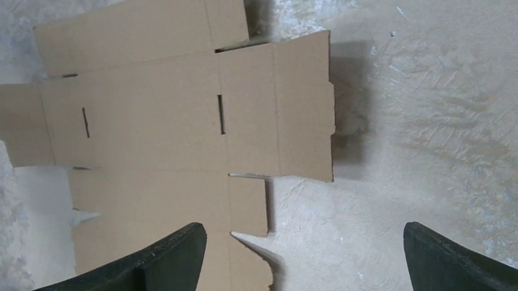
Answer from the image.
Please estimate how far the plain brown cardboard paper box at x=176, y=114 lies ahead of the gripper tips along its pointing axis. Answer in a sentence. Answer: The approach-axis offset between the TCP and the plain brown cardboard paper box at x=176, y=114 is 5.9 inches.
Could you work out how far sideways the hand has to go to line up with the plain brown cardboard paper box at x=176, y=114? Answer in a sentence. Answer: To line the gripper up with the plain brown cardboard paper box at x=176, y=114, it needs to move 4.2 inches left.
